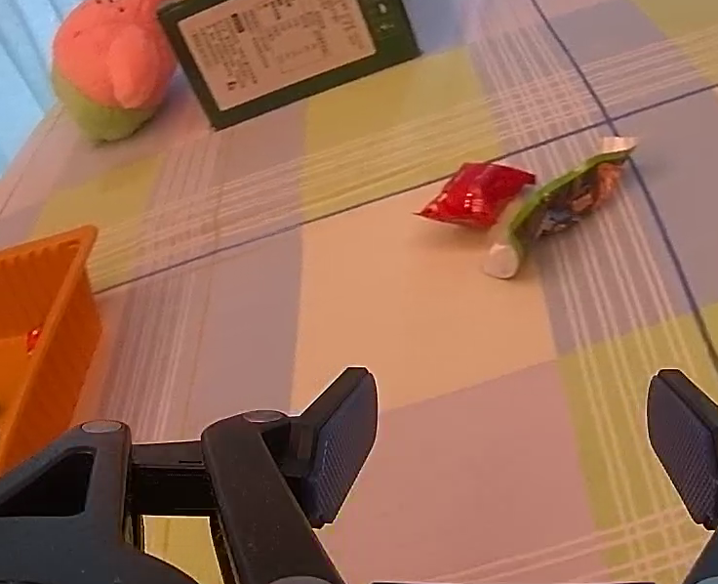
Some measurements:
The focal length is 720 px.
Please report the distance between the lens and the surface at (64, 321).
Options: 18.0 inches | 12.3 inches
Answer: 18.0 inches
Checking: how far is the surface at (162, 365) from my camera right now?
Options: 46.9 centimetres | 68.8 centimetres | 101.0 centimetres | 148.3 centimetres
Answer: 46.9 centimetres
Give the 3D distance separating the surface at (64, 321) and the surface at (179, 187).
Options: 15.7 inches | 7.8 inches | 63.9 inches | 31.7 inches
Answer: 7.8 inches
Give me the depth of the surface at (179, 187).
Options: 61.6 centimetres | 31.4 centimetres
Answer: 61.6 centimetres
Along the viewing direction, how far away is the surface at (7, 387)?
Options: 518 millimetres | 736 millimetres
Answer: 518 millimetres
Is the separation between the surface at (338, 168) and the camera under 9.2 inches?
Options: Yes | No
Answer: No
